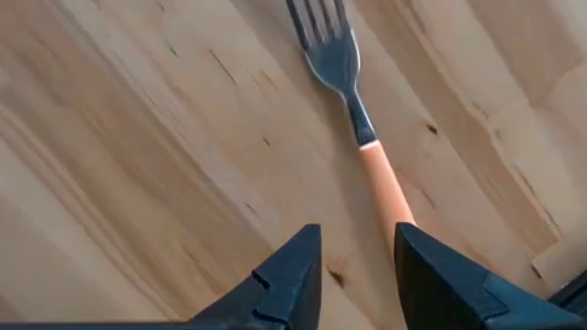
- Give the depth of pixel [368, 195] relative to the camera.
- Along the camera's viewing axis, pixel [368, 195] is 8 inches out.
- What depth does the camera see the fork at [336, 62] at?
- In this image, the depth of the fork at [336, 62] is roughly 7 inches.
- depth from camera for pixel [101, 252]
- From the lens, pixel [101, 252] is about 8 inches away.
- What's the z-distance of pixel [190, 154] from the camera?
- The camera depth at pixel [190, 154] is 7 inches.
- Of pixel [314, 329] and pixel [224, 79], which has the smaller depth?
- Pixel [314, 329] and pixel [224, 79] differ in depth, and the closer of them is pixel [314, 329].
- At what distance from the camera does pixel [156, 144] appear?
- From the lens, pixel [156, 144] is about 7 inches away.
